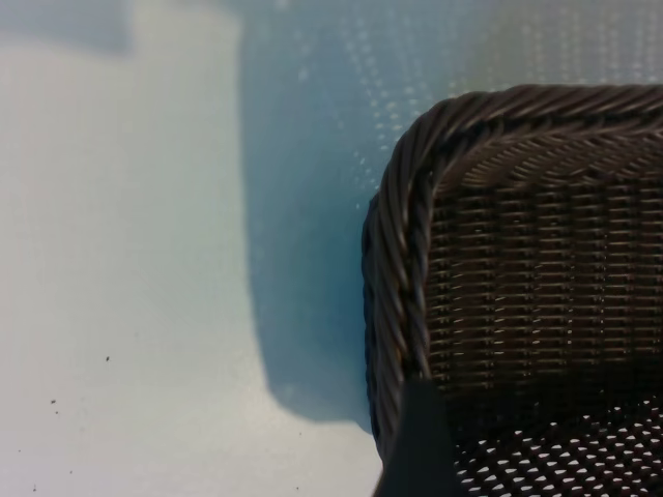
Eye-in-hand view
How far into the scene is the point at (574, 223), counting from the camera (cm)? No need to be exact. 26 cm.
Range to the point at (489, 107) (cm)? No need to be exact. 16 cm.
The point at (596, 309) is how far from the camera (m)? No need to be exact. 0.27 m.
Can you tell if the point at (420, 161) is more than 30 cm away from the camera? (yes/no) No.
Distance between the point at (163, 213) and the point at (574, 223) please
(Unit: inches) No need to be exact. 7 in.
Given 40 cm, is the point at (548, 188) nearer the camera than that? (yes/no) Yes.
